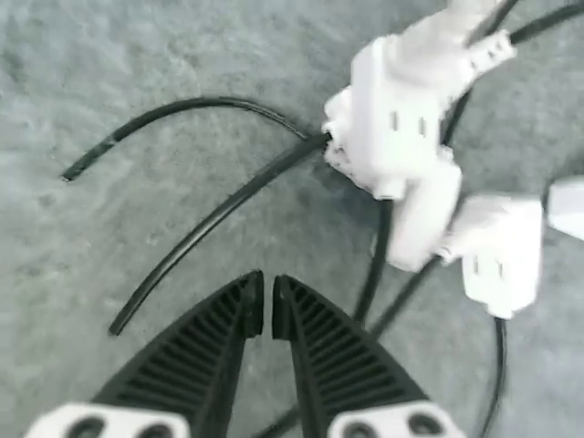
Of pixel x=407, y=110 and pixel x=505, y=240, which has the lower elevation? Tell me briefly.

It's pixel x=505, y=240.

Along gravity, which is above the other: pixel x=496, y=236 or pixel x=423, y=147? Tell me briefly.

Pixel x=423, y=147 is higher.

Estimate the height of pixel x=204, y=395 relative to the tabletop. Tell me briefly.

It's 11.1 centimeters up.

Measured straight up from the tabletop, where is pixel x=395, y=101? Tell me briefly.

Its height is 6.1 centimeters.

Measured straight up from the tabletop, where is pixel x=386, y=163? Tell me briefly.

It's 5.8 centimeters up.

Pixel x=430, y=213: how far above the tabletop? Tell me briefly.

It's 3.7 centimeters up.

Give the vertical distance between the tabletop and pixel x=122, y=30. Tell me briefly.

Its height is 0.0 centimeters.

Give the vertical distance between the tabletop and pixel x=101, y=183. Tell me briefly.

Its height is 0.0 centimeters.

